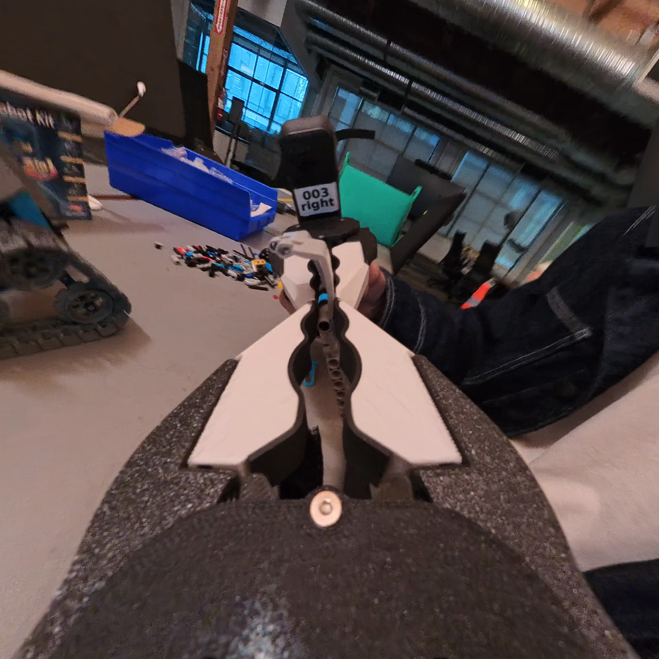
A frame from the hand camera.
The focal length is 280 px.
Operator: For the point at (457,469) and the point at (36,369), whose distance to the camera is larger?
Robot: the point at (36,369)
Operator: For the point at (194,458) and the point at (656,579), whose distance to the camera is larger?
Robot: the point at (656,579)
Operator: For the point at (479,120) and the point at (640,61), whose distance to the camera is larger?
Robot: the point at (479,120)
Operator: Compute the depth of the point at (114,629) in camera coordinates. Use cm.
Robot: about 3.8 cm
